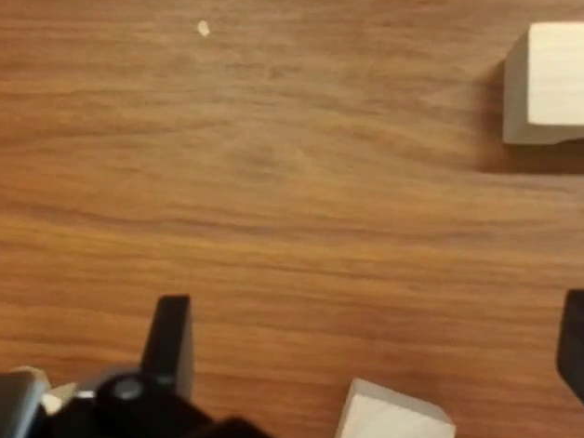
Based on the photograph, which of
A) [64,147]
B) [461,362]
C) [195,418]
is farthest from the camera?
[64,147]

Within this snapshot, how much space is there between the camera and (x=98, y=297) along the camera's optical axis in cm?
23.0

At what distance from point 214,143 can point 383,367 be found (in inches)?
3.67

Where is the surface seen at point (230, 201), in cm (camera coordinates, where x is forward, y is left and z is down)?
(23.0, 2.1, -0.6)

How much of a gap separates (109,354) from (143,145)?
0.238 feet

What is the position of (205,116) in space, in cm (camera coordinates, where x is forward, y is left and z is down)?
(23.4, 3.0, -3.5)

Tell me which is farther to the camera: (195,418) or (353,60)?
(353,60)

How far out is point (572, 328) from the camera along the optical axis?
0.159 metres

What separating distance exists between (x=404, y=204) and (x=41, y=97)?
13.2 cm

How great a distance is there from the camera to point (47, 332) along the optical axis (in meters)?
0.230

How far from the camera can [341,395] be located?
0.717 ft

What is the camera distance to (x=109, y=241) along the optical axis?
0.232 metres

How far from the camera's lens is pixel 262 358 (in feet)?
0.729

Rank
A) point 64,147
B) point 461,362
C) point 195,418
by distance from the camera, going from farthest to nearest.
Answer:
point 64,147 → point 461,362 → point 195,418

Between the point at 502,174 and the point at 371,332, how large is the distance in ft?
0.216

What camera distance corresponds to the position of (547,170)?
0.221 meters

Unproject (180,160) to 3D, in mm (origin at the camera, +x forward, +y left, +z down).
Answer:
(233, 38, -20)

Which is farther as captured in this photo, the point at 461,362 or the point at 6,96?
the point at 6,96

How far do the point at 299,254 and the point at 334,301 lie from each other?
0.019 m

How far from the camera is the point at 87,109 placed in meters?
0.239

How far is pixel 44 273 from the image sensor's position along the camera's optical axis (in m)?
0.233

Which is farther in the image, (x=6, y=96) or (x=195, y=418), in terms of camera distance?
(x=6, y=96)

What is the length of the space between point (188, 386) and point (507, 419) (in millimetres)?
118
